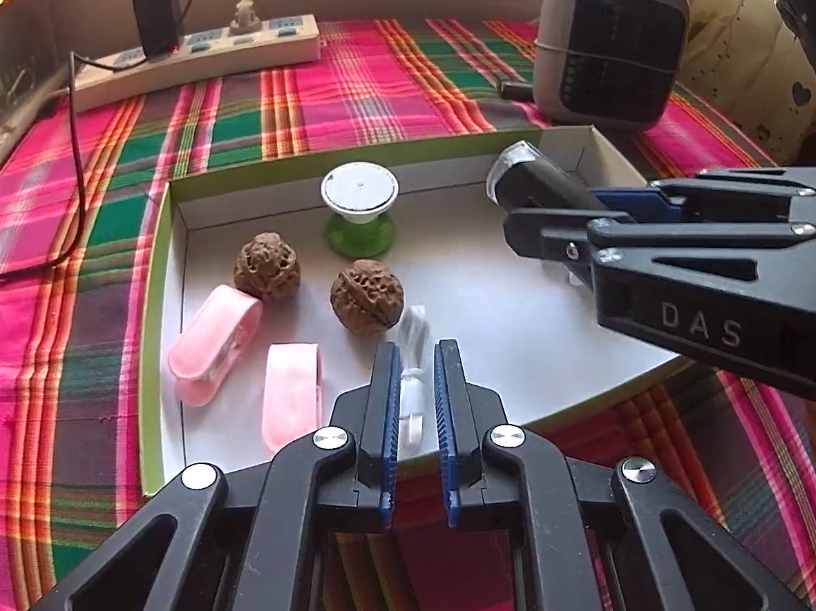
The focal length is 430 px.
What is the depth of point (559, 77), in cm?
27.1
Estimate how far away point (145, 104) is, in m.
0.303
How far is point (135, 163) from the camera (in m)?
0.243
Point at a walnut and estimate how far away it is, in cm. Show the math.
Position in the image: (365, 294)
Edge pixels: (346, 267), (388, 329)
Size in pixels = √((388 − 346)² + (329 − 267)²) = 75 px
Physical size ≈ 2.9 cm
Depth = focal length × physical size / size in pixels = 430 × 2.9 / 75 = 16.6 cm
